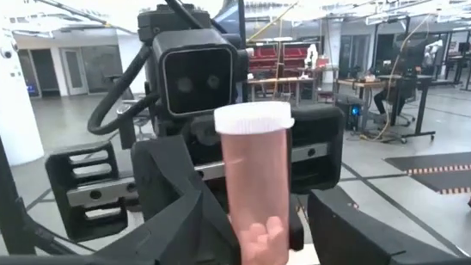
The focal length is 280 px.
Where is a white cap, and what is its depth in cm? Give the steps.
Pixel: (253, 117)
Endpoints: (215, 121), (290, 115)
Apparent size = sqrt((290 - 215)^2 + (121 - 115)^2) = 75 px
Real size ≈ 2.8 cm
Distance = focal length * real size / apparent size = 280 * 2.8 / 75 = 10.5 cm
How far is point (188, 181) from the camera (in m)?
0.141
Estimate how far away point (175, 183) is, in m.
0.141
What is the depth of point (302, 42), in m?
5.337
